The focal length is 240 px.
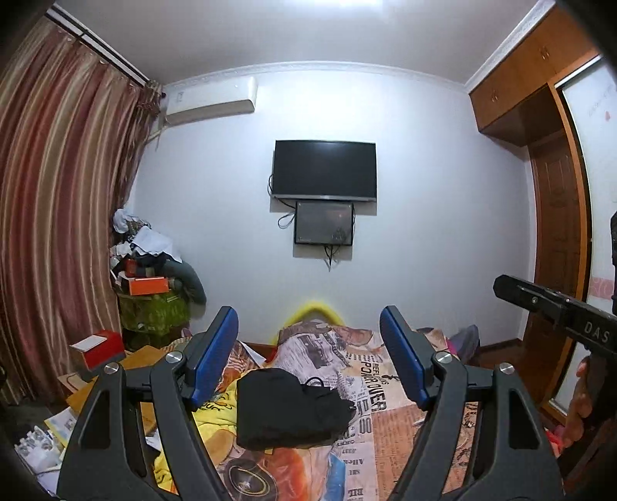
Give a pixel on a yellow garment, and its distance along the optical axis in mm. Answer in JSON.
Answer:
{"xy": [212, 416], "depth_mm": 439}

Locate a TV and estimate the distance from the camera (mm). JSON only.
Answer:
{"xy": [324, 170], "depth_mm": 1563}

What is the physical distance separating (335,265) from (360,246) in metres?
0.224

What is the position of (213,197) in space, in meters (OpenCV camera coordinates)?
(-0.731, -0.388, 1.671)

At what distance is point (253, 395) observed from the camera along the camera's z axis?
531mm

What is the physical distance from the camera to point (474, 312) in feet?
5.299

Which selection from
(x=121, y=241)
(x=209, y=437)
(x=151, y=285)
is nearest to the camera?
(x=209, y=437)

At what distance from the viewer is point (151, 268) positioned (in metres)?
1.302

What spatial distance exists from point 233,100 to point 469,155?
1978 mm

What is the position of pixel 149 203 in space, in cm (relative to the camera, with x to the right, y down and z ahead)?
(-138.5, -39.3, 169.7)

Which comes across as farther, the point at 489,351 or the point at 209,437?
the point at 489,351

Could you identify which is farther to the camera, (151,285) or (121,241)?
(121,241)

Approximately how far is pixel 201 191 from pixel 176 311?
929mm

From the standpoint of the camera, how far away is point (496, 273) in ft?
5.211

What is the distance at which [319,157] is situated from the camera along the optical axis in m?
1.562

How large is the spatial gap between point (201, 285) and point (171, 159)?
1.109 m

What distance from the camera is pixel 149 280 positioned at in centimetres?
122.9

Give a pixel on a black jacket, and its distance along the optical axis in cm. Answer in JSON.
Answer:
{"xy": [285, 409], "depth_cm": 49.8}

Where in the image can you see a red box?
(98, 349)

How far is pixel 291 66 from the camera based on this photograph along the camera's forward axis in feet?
5.224

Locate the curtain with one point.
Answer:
(58, 231)

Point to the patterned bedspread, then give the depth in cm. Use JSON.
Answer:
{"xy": [386, 405], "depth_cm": 49.6}

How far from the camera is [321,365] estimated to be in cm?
74.6
